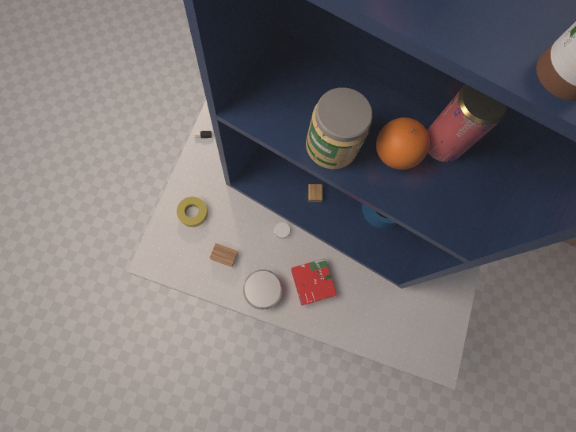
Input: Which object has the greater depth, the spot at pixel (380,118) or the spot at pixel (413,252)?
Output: spot at pixel (413,252)
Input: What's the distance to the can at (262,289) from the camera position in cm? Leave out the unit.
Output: 82.0
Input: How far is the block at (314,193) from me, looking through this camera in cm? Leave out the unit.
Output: 89.4
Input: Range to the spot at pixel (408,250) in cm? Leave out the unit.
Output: 88.9
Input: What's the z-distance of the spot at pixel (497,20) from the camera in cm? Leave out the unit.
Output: 31.3
